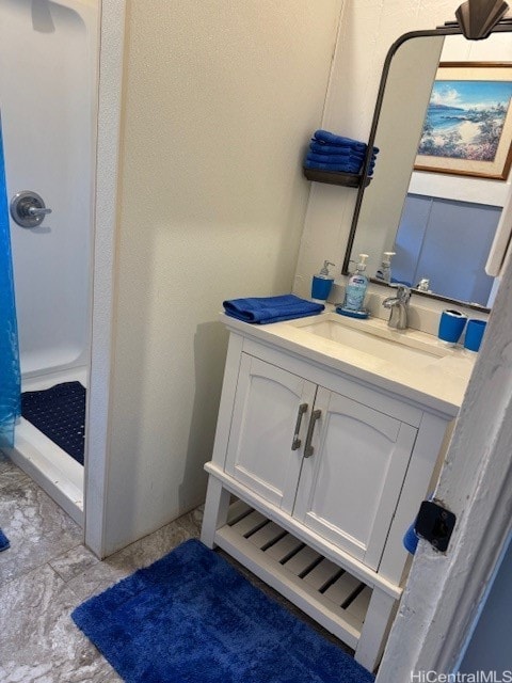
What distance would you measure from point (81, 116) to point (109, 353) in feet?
5.45

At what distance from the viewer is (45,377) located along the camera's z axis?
2.64m

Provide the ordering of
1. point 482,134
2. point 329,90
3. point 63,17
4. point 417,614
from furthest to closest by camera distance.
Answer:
1. point 63,17
2. point 329,90
3. point 482,134
4. point 417,614

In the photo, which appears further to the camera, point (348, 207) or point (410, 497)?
point (348, 207)

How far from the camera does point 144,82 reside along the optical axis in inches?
47.8

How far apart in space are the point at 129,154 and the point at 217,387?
872 mm

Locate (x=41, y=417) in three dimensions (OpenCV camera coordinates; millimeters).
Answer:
(-1000, 355, 2256)

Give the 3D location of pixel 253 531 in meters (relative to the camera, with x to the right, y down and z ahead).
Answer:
(-0.01, 0.68, 1.74)

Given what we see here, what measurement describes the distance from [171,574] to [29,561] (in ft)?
1.48

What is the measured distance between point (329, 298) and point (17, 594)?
4.61 feet

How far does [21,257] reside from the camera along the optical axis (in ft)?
8.04

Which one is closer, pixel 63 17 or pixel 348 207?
pixel 348 207

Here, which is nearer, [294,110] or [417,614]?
[417,614]

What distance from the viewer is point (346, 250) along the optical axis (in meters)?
1.79

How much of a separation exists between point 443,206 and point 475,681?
51.2 inches

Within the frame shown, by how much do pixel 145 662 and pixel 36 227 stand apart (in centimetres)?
202

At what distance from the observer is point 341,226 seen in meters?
1.80

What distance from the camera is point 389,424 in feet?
3.98

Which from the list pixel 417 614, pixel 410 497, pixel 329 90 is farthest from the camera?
pixel 329 90

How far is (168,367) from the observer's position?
5.15 feet

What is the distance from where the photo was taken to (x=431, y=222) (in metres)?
1.56

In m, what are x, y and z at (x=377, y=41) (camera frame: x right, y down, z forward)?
(0.40, -1.00, 1.61)

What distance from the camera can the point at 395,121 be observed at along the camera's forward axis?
162cm
